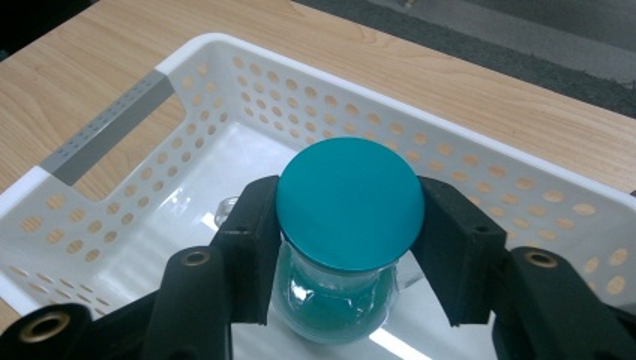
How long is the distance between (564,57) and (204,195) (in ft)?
4.716

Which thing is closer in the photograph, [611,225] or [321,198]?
[321,198]

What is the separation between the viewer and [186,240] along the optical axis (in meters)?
0.216

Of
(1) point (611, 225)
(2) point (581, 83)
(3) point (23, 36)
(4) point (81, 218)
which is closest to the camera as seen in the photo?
(1) point (611, 225)

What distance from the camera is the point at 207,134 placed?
0.242 m

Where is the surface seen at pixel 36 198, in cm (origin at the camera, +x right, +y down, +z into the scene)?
(-13.6, 0.9, 15.7)

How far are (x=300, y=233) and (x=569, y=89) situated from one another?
1.372 metres

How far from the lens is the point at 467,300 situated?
0.238 ft

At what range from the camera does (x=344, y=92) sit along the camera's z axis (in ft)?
0.605

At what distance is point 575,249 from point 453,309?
0.470 ft

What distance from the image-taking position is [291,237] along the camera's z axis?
8.1 centimetres

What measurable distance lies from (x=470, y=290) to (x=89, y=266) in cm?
21.4

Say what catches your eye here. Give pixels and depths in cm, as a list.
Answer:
- teal lid [345,201]: 8.5 cm
- white perforated basket [225,83]: 23.2 cm

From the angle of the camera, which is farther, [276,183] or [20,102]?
[20,102]

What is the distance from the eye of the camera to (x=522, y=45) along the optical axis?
3.996ft

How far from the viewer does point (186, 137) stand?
0.225m

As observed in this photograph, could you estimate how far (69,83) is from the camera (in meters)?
0.299

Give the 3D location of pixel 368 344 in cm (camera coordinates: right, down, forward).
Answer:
(2.8, 9.2, 18.2)
